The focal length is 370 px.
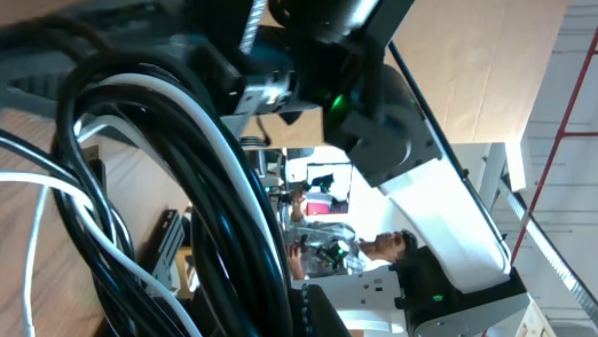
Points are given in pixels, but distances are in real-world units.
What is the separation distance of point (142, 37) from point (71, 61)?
0.098ft

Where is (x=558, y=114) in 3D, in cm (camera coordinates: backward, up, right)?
(-294.9, 42.2, 201.0)

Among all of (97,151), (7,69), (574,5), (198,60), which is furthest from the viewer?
(574,5)

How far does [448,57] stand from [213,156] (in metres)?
0.87

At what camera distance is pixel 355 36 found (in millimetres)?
226

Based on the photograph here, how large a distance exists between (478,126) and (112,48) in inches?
36.59

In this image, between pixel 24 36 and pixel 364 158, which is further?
pixel 364 158

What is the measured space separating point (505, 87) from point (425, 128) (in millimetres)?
735

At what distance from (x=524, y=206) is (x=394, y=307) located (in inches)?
137.66

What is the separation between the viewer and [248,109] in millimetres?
176

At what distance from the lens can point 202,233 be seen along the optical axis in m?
0.08

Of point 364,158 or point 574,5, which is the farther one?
point 574,5

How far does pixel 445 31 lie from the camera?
2.641ft

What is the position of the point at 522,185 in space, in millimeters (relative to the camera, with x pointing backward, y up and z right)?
(-2978, -132, 1759)

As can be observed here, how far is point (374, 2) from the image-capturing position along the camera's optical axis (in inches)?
8.37

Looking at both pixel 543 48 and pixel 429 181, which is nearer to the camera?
pixel 429 181

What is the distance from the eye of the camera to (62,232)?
1.215 feet

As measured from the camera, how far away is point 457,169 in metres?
0.30

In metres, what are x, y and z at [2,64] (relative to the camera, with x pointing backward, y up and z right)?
(-0.135, 0.039, -0.112)

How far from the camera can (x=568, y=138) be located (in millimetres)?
3030

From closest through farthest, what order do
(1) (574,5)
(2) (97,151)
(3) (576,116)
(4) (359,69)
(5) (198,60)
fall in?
(5) (198,60) → (4) (359,69) → (2) (97,151) → (1) (574,5) → (3) (576,116)

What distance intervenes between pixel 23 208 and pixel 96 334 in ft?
0.64

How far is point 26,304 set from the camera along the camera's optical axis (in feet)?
1.00
